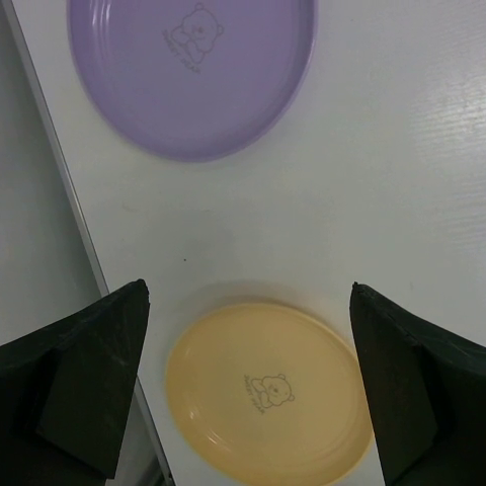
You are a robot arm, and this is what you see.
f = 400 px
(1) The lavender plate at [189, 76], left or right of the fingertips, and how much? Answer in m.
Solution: Left: 0.056 m.
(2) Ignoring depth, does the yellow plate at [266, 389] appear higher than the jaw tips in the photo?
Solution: No.
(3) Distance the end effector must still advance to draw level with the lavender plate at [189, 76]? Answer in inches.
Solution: 9.0 in.
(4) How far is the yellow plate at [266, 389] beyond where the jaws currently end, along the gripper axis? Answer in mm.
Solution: 56 mm.
